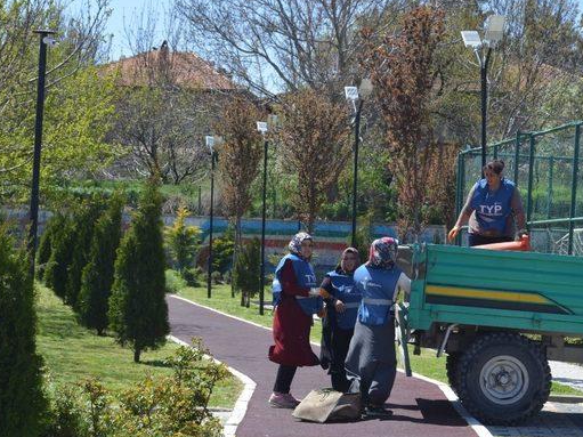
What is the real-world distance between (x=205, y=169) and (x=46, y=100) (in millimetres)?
32985

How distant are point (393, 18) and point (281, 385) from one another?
110 feet

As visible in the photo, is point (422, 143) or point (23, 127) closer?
point (23, 127)

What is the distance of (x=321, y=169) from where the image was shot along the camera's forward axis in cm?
3323

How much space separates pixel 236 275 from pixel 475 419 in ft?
71.4

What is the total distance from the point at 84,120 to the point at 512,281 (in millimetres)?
13841

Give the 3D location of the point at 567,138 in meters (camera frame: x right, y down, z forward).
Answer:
(4.32, -1.25, 18.40)

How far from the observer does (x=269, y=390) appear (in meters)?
13.8

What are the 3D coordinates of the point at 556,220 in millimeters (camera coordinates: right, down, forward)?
(4122, 36, 18314)

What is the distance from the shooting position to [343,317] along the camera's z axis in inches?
498

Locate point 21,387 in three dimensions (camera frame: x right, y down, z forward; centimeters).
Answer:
(-176, 110, 776)

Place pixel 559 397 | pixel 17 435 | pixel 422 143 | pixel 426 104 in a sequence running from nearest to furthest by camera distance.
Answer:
pixel 17 435 < pixel 559 397 < pixel 426 104 < pixel 422 143

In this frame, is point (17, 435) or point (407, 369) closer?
point (17, 435)

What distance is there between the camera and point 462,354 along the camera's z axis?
38.6ft

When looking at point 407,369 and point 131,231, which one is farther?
point 131,231

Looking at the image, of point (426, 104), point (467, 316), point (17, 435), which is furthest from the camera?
point (426, 104)

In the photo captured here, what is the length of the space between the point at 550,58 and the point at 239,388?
2900 cm

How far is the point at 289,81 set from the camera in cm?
4599

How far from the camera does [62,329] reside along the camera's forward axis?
20.8 metres

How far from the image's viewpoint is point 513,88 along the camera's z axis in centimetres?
4021

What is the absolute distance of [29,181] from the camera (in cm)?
2256

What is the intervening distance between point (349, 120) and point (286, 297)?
32.1 m

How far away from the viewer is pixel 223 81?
48.0m
